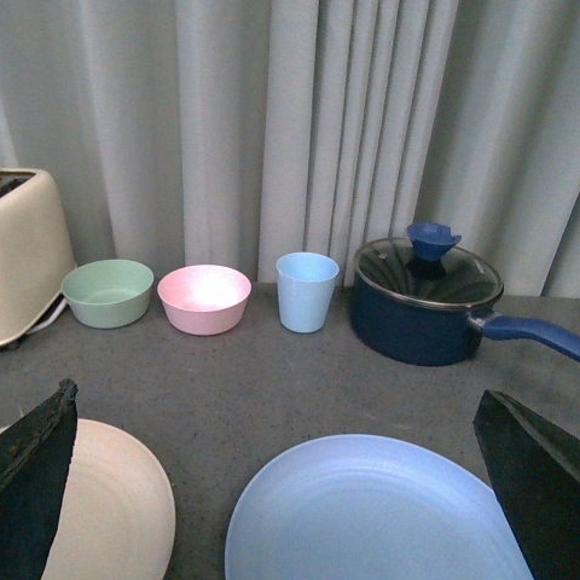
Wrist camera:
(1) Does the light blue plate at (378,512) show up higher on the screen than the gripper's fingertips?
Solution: no
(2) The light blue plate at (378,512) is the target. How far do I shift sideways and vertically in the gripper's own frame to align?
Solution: right 0.107 m, down 0.272 m
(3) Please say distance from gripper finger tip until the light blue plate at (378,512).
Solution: 0.337 m
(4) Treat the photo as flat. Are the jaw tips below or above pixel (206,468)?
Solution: above
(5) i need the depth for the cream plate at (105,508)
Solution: 0.380 m
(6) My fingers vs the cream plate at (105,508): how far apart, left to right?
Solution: left 0.110 m
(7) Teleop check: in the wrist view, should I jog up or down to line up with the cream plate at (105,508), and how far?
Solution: down 0.266 m
